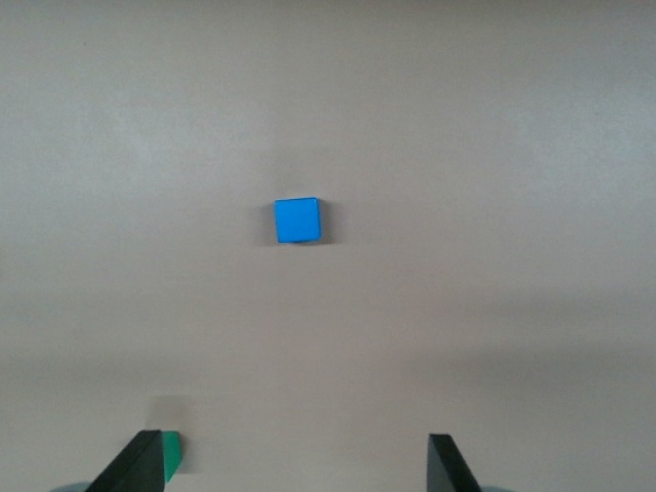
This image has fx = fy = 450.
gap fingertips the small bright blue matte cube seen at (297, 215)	0.38 m.
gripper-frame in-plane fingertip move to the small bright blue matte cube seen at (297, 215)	0.02 m to the left; 0.09 m up.
